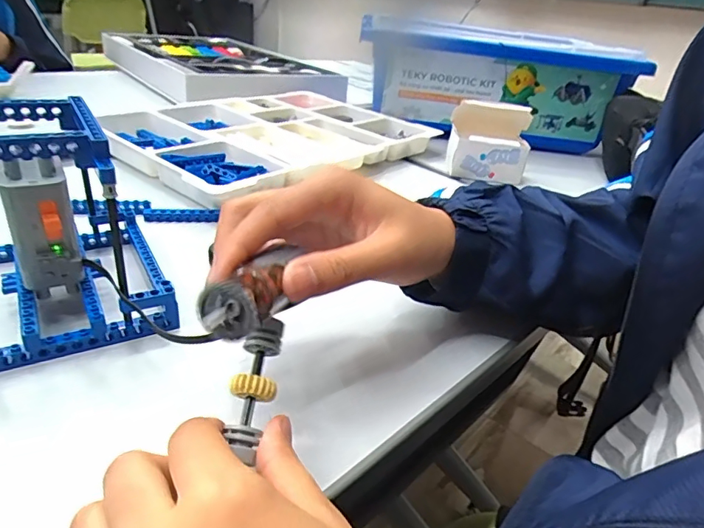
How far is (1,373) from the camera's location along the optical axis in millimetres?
259

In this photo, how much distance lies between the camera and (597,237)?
32.8 cm

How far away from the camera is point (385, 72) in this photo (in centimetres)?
71.2

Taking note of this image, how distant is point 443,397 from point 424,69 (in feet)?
1.82

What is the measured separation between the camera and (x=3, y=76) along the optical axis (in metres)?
0.69

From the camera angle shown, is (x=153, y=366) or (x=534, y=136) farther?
(x=534, y=136)

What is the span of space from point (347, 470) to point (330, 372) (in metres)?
0.07

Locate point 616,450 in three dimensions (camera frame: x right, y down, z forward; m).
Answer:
(0.161, 0.114, 0.300)

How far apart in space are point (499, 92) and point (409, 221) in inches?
20.96

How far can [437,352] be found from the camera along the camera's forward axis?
315mm

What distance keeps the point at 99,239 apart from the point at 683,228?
1.214 ft

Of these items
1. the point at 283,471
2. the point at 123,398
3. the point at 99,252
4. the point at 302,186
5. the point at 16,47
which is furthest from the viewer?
the point at 16,47

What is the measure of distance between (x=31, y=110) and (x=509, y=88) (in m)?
0.60

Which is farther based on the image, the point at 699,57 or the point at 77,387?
the point at 699,57

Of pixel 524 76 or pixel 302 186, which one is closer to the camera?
pixel 302 186

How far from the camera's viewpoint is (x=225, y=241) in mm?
223

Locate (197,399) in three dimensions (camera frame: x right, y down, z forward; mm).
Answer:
(-92, 80, 294)

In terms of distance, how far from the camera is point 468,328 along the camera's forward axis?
339 millimetres

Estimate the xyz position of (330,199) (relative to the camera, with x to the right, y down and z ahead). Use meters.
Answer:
(-0.010, -0.032, 0.247)

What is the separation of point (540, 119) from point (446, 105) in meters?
0.14

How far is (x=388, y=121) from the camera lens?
0.69 m

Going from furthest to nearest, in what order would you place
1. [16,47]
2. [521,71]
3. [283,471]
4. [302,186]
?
[16,47], [521,71], [302,186], [283,471]

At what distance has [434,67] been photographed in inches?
27.59
